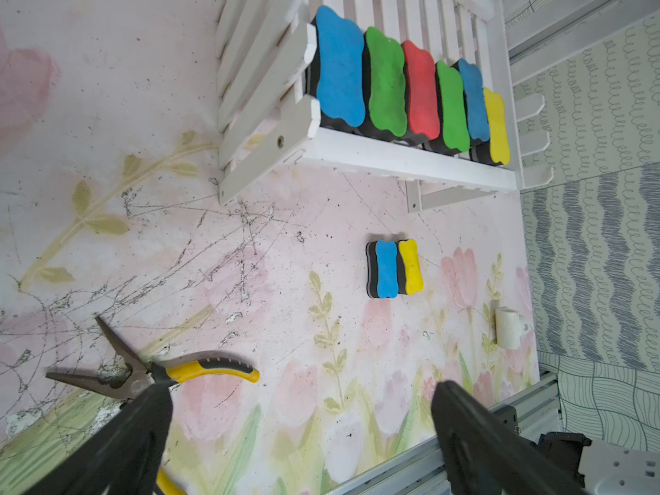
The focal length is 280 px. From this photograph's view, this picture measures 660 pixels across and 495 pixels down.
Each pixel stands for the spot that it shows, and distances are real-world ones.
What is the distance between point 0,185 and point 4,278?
0.064 meters

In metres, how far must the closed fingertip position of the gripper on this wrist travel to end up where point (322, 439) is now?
0.271

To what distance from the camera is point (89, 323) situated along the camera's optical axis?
0.664 feet

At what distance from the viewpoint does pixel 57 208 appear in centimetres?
19.5

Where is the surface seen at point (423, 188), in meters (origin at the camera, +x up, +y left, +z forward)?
(0.083, -0.138, 0.432)

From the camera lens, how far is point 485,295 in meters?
0.545

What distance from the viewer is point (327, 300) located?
0.338 meters

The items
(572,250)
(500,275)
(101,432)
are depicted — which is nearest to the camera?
(101,432)

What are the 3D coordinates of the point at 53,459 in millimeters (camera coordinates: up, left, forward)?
(-145, 201, 185)

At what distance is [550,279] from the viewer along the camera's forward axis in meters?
0.692

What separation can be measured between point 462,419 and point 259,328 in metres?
0.231

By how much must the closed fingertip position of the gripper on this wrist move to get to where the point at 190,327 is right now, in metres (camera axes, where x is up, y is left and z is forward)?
(-0.021, 0.119, 0.150)

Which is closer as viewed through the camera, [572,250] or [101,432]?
[101,432]

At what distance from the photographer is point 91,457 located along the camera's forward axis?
0.060 metres

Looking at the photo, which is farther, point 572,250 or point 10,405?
point 572,250

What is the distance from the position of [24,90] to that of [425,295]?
0.492 metres

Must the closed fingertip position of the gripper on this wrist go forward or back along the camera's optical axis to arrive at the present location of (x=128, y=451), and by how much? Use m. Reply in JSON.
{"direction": "back", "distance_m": 0.026}

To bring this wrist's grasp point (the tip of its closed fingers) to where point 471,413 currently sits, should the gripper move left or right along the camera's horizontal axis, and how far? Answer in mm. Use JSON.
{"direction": "right", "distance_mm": 49}

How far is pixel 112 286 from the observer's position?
0.213 m

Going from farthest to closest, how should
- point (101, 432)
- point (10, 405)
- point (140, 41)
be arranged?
point (140, 41) → point (10, 405) → point (101, 432)

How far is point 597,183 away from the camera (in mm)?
630

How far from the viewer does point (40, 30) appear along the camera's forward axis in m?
0.195

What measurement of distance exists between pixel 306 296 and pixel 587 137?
70.7 cm

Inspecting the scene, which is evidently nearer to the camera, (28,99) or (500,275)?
(28,99)

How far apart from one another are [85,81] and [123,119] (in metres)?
0.038

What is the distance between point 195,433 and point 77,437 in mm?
87

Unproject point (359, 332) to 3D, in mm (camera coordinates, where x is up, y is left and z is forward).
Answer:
(-102, -35, 362)
